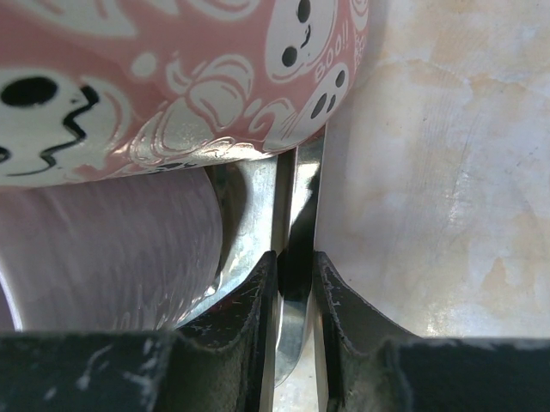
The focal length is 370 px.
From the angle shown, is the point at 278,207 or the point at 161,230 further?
the point at 278,207

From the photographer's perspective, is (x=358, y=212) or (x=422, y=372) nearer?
(x=422, y=372)

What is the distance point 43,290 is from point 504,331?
152mm

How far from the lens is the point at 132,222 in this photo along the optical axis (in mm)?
107

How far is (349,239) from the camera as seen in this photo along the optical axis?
14.6 cm

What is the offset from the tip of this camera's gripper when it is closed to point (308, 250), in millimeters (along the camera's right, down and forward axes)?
(5, -4, 0)

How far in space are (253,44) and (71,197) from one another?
55 mm

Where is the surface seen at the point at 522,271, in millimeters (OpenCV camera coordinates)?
(93, 25, 130)

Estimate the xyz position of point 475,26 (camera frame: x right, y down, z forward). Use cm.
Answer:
(6.8, -6.1, 11.9)

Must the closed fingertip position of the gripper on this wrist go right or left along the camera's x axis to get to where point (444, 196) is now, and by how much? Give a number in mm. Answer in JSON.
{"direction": "right", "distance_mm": 54}

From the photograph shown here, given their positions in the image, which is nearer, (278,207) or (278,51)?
(278,51)

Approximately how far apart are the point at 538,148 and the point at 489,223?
1.21 inches

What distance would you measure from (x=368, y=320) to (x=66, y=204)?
2.89 inches

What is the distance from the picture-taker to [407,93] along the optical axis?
0.129 meters

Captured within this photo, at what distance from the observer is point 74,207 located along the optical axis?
9.1cm

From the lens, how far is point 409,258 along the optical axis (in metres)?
0.141

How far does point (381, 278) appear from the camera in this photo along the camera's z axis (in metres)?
0.146

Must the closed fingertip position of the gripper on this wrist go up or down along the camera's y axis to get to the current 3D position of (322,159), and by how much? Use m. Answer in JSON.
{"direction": "up", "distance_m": 0.039}

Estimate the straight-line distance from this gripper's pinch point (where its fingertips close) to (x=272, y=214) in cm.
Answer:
2.1

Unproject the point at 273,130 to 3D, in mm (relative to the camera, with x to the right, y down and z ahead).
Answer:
(0, -21, 104)

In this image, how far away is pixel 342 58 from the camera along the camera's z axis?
0.342 feet

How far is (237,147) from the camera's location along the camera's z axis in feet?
0.339

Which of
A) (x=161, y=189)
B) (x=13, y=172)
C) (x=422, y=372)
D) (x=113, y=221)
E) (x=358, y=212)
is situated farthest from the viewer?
(x=358, y=212)

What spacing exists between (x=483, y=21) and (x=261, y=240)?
0.374ft

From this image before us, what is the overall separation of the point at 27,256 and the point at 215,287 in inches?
3.81

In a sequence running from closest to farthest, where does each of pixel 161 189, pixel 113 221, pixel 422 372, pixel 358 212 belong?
pixel 422 372 < pixel 113 221 < pixel 161 189 < pixel 358 212

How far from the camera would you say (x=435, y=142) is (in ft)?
0.426
